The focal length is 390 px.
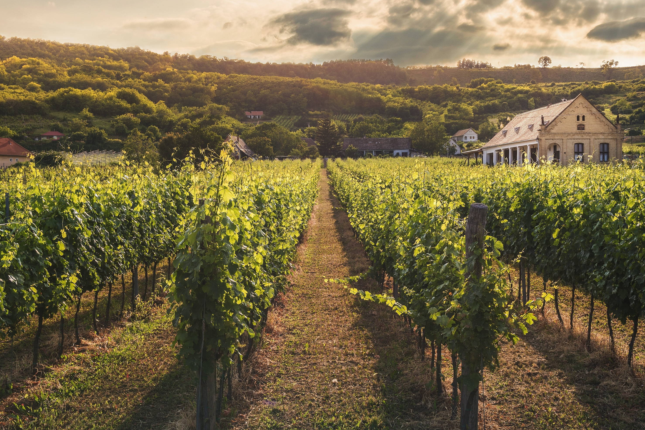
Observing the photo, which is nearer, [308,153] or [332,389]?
[332,389]

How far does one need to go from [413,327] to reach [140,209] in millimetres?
5302

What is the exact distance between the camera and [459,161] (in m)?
42.0

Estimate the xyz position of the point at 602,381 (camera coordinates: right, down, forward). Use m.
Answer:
(3.50, 2.09, 4.86)

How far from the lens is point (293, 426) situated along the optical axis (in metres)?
4.23

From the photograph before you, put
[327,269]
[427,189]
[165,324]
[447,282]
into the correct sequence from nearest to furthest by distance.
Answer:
[447,282] < [165,324] < [427,189] < [327,269]

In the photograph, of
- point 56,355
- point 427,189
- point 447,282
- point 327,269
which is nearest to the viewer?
point 447,282

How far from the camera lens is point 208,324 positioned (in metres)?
3.73

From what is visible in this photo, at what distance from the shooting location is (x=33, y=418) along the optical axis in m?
4.29

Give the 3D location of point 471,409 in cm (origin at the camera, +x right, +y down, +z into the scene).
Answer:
(142, 186, 370)

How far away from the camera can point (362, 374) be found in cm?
526

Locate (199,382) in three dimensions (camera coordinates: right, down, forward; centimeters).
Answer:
(-118, 161, 374)

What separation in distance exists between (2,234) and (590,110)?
137ft

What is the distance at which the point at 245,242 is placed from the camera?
4455mm

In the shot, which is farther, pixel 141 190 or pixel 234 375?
pixel 141 190

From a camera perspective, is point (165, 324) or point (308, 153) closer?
point (165, 324)

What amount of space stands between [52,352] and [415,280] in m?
5.38

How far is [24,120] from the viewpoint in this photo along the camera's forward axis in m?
71.9

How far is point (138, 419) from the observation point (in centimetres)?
434

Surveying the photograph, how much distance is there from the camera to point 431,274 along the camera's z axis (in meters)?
4.24

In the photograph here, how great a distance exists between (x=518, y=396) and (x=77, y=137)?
239 ft

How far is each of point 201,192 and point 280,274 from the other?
336 centimetres

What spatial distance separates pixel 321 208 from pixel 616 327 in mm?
16816
